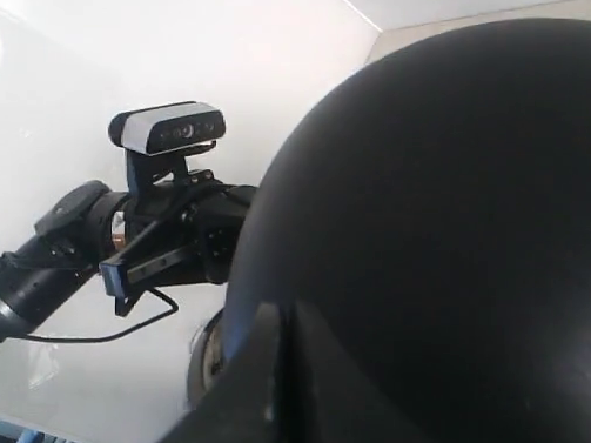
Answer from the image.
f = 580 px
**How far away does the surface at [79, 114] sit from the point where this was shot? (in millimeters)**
762

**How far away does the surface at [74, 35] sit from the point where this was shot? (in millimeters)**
746

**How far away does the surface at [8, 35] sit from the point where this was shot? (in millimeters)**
696

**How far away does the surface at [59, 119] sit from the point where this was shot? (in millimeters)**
747

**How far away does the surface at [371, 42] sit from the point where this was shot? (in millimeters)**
1118

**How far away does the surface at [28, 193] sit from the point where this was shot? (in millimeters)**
733

